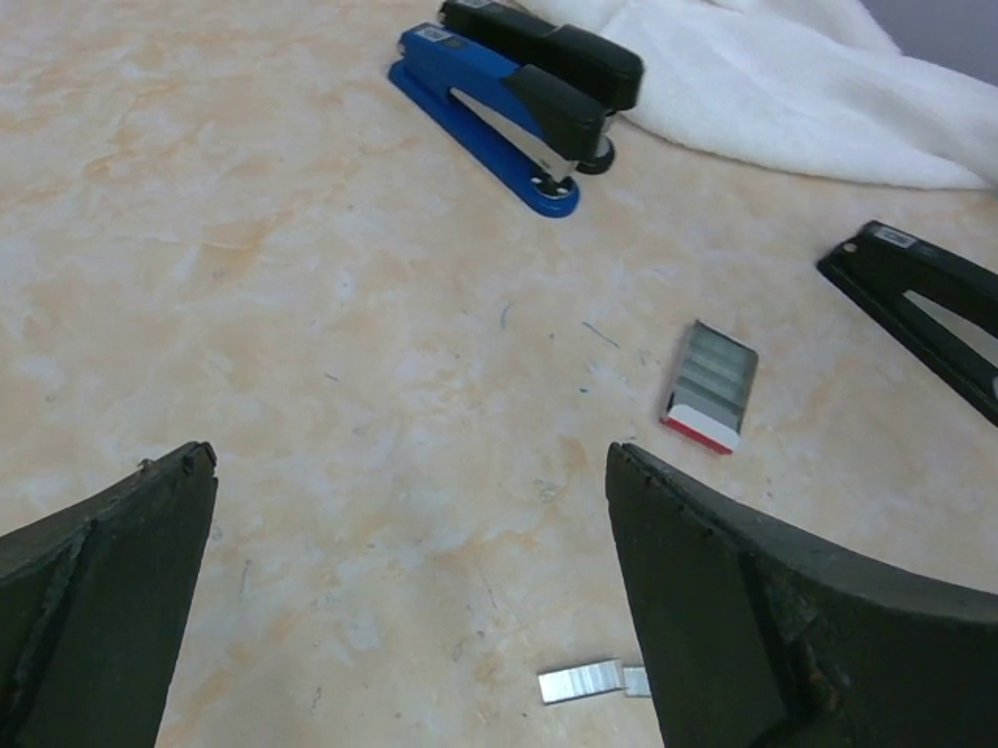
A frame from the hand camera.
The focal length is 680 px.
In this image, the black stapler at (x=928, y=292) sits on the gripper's right.
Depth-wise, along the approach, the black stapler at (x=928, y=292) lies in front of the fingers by 21.0 centimetres.
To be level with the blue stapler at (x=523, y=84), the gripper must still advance 28.5 centimetres.
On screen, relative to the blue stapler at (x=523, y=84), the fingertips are lower.
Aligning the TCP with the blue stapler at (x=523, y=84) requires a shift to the right.
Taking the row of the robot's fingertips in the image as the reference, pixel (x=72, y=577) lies below it.
